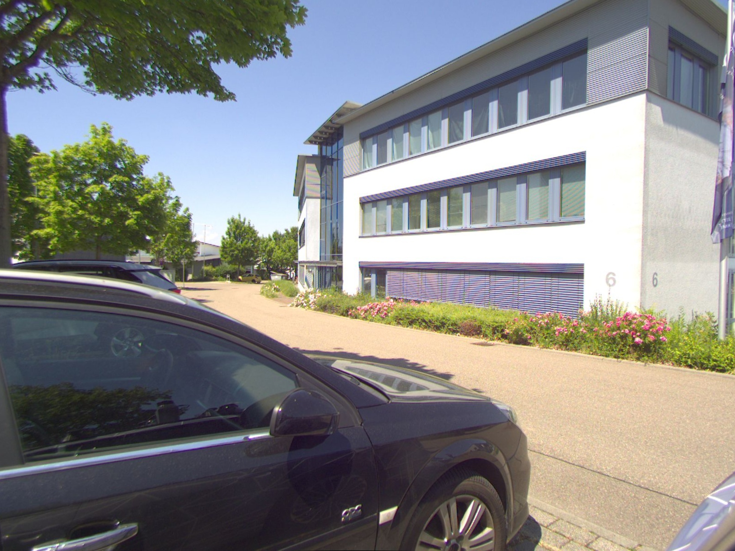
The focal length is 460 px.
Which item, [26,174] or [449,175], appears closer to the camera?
[449,175]

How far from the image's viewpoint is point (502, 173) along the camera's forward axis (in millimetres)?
16023

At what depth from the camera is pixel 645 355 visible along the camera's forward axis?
891 cm

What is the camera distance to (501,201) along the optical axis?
16718 mm

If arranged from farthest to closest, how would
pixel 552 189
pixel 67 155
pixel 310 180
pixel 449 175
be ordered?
pixel 310 180 > pixel 67 155 > pixel 449 175 > pixel 552 189

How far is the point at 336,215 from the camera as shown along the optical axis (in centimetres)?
2906

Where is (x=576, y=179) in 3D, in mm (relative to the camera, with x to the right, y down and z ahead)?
(6382, -2820, 14073)

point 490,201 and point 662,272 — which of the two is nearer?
point 662,272

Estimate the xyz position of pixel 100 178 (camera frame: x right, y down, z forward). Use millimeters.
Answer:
(-13772, -4824, 23115)

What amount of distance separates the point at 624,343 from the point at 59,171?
23.7 metres

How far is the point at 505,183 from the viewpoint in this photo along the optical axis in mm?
16607

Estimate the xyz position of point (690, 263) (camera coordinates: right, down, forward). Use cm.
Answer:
(958, -35, 1376)

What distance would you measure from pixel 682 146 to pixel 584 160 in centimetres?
263

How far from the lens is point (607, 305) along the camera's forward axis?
1073cm

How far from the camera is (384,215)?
877 inches

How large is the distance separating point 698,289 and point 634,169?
181 inches

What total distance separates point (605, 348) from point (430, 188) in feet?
36.8

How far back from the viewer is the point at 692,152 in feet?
44.7

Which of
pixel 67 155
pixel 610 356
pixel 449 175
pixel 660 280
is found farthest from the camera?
pixel 67 155

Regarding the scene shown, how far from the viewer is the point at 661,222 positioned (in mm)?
12749

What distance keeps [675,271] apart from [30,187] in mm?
29819

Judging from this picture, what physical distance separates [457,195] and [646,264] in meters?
7.55

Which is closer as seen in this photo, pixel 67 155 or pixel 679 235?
pixel 679 235
